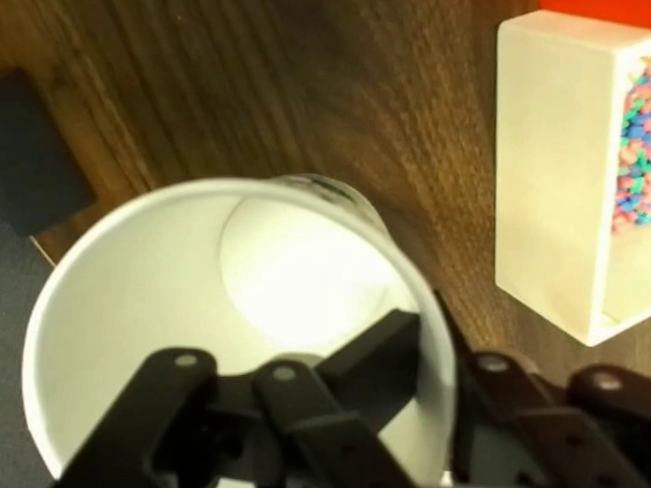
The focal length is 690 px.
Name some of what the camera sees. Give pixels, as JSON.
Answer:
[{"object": "cup", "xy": [123, 299]}]

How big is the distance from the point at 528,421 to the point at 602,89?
189 mm

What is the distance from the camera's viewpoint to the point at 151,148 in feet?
0.775

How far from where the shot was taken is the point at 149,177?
24.1 centimetres

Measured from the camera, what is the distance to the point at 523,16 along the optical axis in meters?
0.292

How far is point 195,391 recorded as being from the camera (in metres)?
0.115

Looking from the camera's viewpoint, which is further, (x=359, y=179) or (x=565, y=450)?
(x=359, y=179)

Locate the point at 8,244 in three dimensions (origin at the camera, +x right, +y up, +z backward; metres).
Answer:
(-0.368, -0.001, -0.779)

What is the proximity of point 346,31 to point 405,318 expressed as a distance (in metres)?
0.144

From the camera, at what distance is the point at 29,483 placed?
0.919 meters

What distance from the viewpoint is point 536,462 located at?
0.095m

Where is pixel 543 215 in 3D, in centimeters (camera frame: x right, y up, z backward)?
(9.8, 1.3, -31.4)

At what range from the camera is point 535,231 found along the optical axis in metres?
0.324

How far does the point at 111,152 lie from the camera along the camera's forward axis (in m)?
0.230

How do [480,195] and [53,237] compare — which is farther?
[480,195]

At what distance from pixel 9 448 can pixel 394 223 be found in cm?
77.2

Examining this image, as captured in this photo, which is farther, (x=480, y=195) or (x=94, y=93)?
(x=480, y=195)
